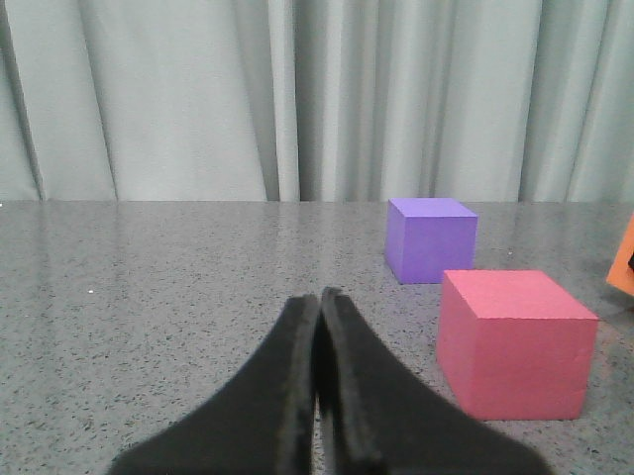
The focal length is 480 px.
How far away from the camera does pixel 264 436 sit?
6.1cm

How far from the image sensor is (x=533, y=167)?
69.1cm

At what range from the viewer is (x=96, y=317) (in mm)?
348

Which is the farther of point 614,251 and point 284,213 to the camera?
point 284,213

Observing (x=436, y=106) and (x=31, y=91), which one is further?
(x=436, y=106)

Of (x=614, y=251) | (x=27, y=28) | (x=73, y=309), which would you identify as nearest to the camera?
(x=73, y=309)

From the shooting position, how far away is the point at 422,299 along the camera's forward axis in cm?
38.3

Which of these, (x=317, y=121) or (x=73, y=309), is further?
(x=317, y=121)

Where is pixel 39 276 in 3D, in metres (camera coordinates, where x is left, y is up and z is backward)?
(0.234, -0.052, -0.412)

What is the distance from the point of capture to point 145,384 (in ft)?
0.902

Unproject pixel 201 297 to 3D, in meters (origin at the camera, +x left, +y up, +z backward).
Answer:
(0.091, -0.064, -0.380)

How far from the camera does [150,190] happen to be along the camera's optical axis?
25.81 inches

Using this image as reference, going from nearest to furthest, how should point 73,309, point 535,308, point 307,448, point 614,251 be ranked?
point 307,448
point 535,308
point 73,309
point 614,251

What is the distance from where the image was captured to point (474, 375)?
24.6cm

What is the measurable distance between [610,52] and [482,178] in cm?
22.3

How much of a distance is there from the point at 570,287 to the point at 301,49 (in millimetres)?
422

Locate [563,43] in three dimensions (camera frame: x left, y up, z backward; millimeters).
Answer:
(-319, 224, -637)

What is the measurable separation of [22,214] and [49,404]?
0.402m

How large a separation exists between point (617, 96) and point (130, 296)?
2.132 feet

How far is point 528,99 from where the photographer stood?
0.645m

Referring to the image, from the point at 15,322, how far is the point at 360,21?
0.503m

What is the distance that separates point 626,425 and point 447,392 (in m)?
0.089

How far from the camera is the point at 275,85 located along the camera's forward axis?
0.622 meters
